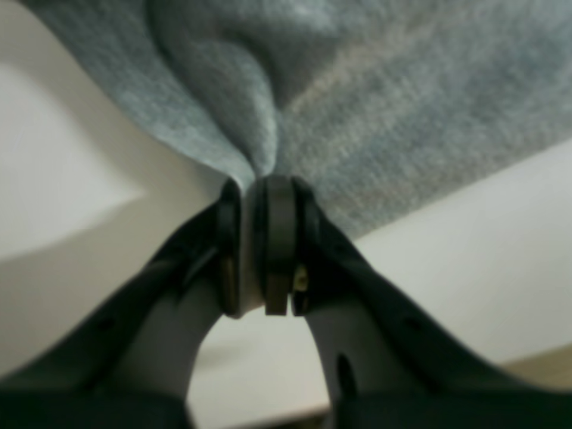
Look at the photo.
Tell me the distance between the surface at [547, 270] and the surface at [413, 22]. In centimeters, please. approximately 11.0 centimeters
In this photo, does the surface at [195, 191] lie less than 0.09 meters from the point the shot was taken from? no
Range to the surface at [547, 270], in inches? approximately 5.3 inches
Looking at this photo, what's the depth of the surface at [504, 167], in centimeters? approximately 11.3 centimeters
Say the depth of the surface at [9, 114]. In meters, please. approximately 0.107 meters
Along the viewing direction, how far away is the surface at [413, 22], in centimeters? approximately 9.5 centimeters
